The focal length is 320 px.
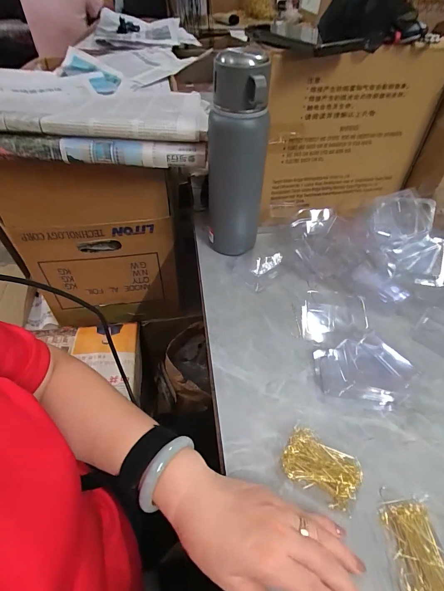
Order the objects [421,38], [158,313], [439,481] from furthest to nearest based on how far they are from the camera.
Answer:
[158,313]
[421,38]
[439,481]

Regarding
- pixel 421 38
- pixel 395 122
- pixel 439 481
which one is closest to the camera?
pixel 439 481

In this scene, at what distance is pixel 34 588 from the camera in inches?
7.78

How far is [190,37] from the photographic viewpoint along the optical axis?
1.17 m

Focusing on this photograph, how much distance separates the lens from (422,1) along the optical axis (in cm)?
58.0

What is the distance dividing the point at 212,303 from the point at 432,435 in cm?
30.9

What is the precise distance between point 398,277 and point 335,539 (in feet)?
1.16

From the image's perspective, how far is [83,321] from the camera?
32.49 inches

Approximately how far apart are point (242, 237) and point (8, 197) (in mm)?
435

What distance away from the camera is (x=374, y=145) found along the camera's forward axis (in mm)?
542

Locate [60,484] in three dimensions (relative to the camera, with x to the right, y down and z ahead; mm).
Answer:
(-116, 137, 232)

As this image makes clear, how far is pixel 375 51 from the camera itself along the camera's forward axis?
43.2 centimetres

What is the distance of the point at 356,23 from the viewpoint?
0.45 meters

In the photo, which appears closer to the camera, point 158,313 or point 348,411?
point 348,411

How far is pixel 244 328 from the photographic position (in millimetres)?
449

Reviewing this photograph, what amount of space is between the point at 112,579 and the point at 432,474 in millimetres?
328

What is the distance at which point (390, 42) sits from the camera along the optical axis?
431mm

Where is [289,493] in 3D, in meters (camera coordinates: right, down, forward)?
(0.065, 0.188, 0.305)

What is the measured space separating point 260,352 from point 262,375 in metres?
0.03

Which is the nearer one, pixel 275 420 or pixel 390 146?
pixel 275 420

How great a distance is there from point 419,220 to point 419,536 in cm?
44.9

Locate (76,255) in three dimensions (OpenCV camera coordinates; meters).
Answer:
(-0.312, -0.085, 0.687)

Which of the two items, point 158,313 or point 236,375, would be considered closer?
point 236,375
